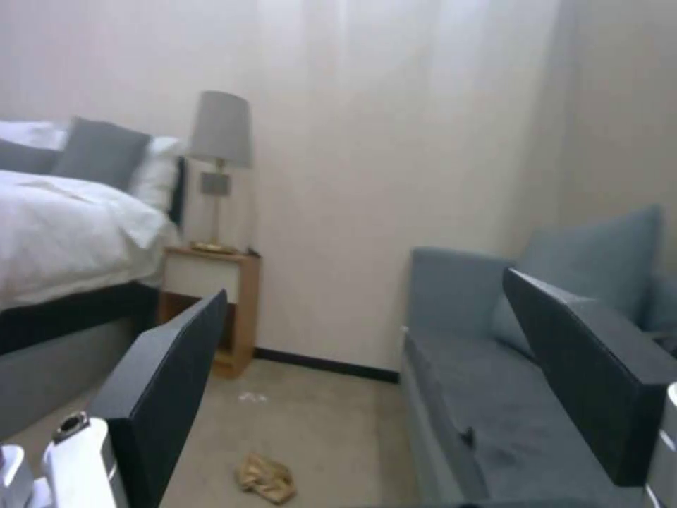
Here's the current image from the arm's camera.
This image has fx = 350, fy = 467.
From the viewpoint of this photo, the spot at pixel (478,56) is 1.86 m away.
From the viewpoint of this photo, the spot at pixel (7,148) is 1.65 m away.
From the viewpoint of this photo, the spot at pixel (294,343) is 1.98 m away.
From the viewpoint of this photo, the spot at pixel (501,65) is 1.86 m away.
From the viewpoint of this photo, the spot at pixel (254,115) is 1.97 m away.
